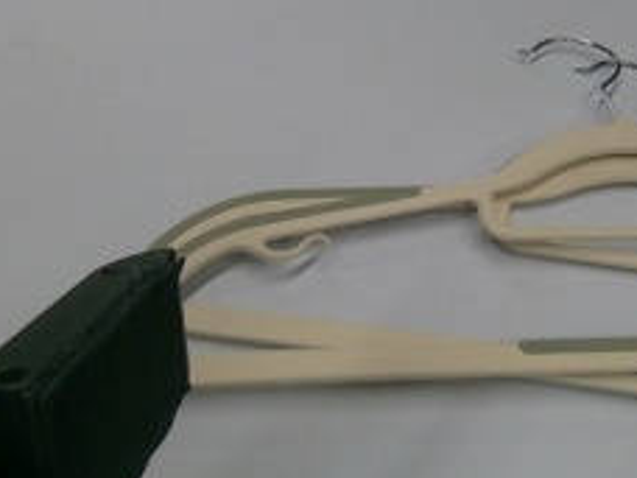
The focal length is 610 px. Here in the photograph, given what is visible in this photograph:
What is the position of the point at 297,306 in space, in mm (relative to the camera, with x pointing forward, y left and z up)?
(222, 7, -24)

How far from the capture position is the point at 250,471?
0.602 ft

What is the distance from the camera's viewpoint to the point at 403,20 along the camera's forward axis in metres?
0.35

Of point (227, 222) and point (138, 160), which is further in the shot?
point (138, 160)

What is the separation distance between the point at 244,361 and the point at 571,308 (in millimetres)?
121

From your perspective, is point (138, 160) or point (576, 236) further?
point (138, 160)

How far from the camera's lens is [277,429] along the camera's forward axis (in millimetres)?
192

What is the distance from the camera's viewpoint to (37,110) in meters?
0.30

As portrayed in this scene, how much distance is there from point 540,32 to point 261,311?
243mm

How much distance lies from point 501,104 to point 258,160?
0.13 meters

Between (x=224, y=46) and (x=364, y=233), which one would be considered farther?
(x=224, y=46)

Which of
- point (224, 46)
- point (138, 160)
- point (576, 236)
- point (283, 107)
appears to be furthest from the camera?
point (224, 46)

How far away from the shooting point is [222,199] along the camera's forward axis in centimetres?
25.8

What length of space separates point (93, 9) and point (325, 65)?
140 mm

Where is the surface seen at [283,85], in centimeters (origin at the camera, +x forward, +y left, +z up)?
(31.0, 1.7, 7.8)

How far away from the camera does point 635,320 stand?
21.4cm

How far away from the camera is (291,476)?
0.598ft

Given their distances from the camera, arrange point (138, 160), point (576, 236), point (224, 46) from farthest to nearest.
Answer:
point (224, 46), point (138, 160), point (576, 236)

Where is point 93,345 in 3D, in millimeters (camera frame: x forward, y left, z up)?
(72, 25, -12)

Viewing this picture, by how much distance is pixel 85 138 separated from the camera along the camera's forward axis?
284 mm

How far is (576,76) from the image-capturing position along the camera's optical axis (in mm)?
314

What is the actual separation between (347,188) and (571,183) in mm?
98

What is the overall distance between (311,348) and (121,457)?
134 mm
